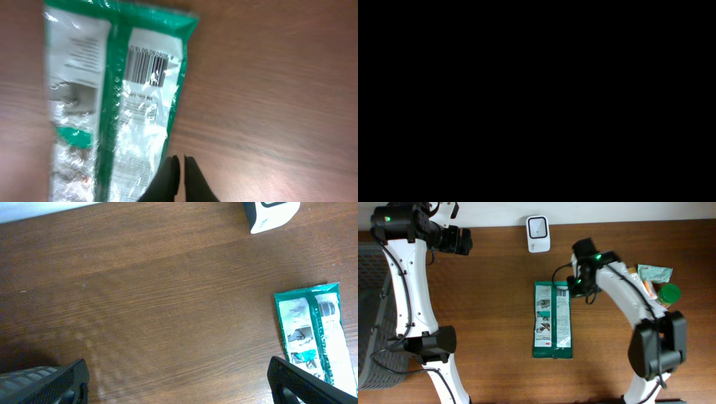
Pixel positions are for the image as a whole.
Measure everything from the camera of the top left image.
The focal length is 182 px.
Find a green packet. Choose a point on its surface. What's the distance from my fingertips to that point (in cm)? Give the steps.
Where the fingertips would meet: at (177, 167), depth ≈ 9.5 cm
Green packet: at (112, 112), depth ≈ 17.7 cm
Ahead = object depth - fingertip depth = 17.7 - 9.5 = 8.2 cm
Right of the fingertips ≈ -6.3 cm
Down from the fingertips ≈ -2.3 cm
Distance = √(ahead² + right² + down²) = √(8.2² + (-6.3)² + (-2.3)²) = 10.6 cm
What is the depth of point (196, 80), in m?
0.177
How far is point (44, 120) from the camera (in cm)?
20.8
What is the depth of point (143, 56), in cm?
15.9
